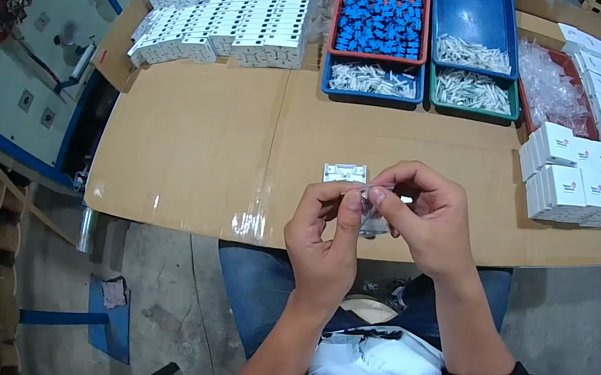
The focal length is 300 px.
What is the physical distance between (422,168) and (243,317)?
463 mm

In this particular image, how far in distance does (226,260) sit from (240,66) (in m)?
0.50

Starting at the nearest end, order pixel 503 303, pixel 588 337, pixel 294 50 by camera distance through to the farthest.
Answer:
pixel 503 303, pixel 294 50, pixel 588 337

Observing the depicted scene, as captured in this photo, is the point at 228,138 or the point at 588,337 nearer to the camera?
the point at 228,138

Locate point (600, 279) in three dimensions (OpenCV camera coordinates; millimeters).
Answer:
(1611, 528, 915)

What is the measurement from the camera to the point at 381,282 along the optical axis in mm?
1228

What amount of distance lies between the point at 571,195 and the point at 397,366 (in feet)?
1.52

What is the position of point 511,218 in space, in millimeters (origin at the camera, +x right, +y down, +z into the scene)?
(455, 69, 520)

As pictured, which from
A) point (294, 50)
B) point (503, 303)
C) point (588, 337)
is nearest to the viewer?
point (503, 303)

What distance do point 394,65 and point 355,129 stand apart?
0.659 feet

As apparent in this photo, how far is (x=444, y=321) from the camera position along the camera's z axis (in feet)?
0.96

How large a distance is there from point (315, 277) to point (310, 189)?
8.4 centimetres

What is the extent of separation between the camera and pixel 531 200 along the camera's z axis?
494 millimetres

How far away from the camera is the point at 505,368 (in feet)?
0.87

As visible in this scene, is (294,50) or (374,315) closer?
(374,315)

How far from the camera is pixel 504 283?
49.4cm

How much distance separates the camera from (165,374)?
1.20 metres

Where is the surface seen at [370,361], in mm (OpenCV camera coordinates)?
(94, 260, 374)

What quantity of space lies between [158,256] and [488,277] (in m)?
1.46

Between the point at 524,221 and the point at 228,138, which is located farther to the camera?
the point at 228,138

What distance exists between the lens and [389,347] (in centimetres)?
38.0

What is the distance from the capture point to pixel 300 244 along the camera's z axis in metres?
0.27

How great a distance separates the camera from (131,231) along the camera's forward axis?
1.46m
